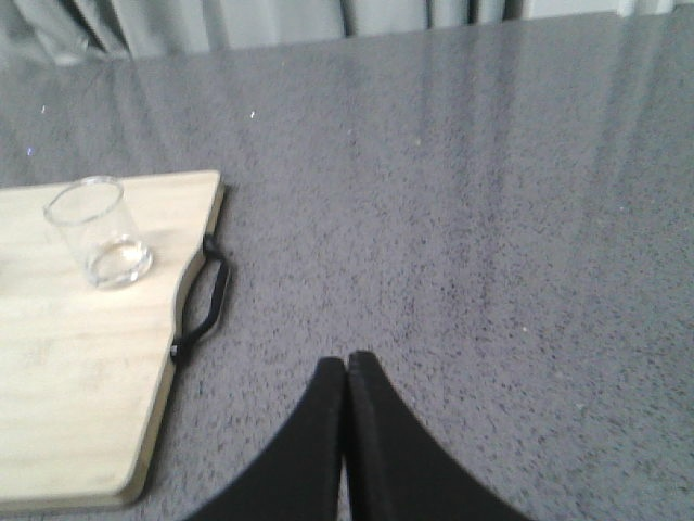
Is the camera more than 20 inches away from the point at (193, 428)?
no
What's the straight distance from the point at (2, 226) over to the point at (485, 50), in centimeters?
54.0 centimeters
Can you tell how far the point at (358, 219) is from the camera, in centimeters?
42.7 centimeters
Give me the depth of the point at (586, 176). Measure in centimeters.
44.1 centimeters
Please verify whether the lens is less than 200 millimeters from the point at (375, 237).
no
